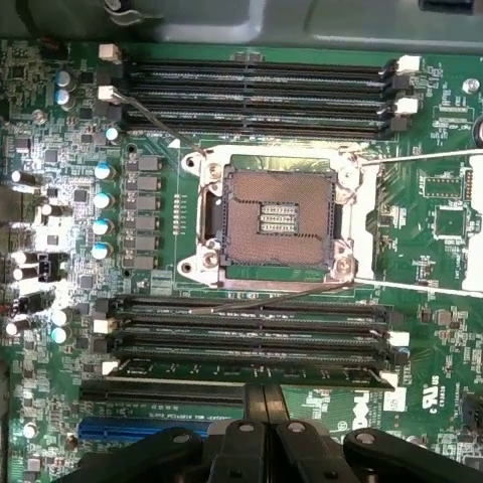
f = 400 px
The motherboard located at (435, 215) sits 0.212 m from the camera.
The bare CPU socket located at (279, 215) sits 0.212 m from the camera.
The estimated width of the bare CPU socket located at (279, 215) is 0.058 m.
